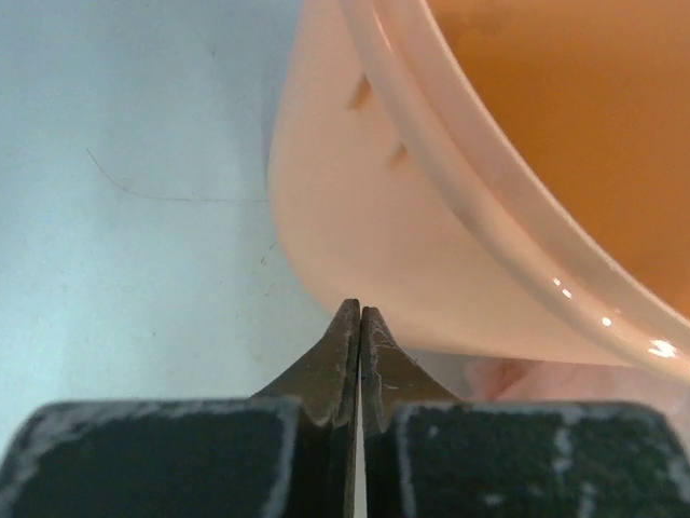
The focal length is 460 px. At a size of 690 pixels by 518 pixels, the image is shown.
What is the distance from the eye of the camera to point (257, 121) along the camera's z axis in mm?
329

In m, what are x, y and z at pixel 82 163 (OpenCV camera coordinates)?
(-0.161, -0.059, 0.292)

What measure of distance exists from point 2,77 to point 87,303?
0.148 m

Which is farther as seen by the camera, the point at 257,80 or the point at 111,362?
the point at 257,80

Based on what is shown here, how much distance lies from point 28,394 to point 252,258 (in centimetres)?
14.5

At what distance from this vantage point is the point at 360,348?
0.113 metres

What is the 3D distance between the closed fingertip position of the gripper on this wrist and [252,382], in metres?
0.170

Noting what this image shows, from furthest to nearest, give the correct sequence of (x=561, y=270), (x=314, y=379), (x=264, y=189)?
1. (x=264, y=189)
2. (x=561, y=270)
3. (x=314, y=379)

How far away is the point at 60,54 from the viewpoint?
300 millimetres

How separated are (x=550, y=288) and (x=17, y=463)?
123mm

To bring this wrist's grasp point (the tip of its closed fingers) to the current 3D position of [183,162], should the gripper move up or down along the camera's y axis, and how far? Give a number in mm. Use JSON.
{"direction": "up", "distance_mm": 82}

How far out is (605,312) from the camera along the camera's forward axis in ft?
0.419

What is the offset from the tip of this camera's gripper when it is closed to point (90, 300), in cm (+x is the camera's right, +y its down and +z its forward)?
(-15.5, 0.6, 12.9)

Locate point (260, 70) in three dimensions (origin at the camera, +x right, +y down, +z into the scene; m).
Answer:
(-0.061, -0.136, 0.337)

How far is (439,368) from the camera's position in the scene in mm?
323

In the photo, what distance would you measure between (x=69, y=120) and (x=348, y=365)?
0.283 metres

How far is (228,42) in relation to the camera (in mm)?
334

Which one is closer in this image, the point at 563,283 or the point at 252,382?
the point at 563,283

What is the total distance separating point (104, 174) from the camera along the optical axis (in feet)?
0.964

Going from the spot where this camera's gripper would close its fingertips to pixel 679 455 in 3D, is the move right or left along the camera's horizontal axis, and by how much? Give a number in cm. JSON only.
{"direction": "right", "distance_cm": 1.8}

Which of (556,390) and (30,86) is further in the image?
(556,390)

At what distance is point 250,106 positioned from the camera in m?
0.329

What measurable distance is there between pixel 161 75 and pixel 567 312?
0.979 feet

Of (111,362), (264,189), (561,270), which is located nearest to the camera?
(561,270)

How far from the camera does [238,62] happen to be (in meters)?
0.333

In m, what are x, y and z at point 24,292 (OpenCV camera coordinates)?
(-0.182, 0.019, 0.270)

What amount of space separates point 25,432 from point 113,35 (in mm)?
345
